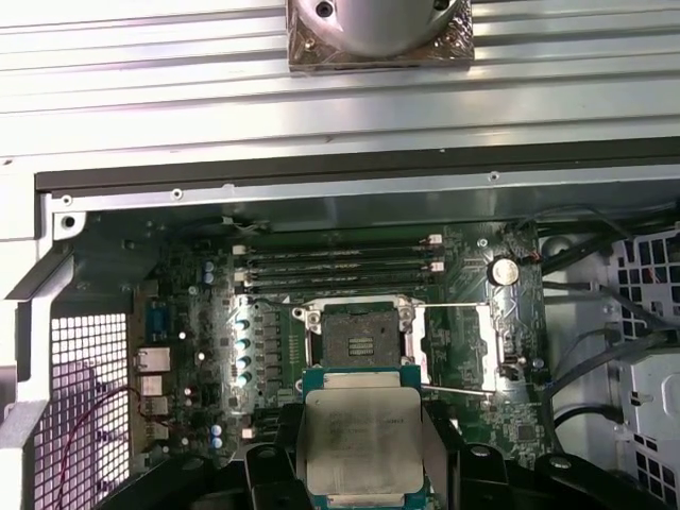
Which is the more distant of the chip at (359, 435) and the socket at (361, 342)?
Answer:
The socket.
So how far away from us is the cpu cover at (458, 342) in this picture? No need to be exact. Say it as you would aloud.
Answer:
Three hundred twenty-two millimetres.
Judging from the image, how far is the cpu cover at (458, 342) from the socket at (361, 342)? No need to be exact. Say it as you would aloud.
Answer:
Seventy-four millimetres.
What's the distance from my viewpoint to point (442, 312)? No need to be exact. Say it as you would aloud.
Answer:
Three hundred twenty-four millimetres.
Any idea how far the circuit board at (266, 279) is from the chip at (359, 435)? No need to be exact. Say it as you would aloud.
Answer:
One hundred eighty-eight millimetres.
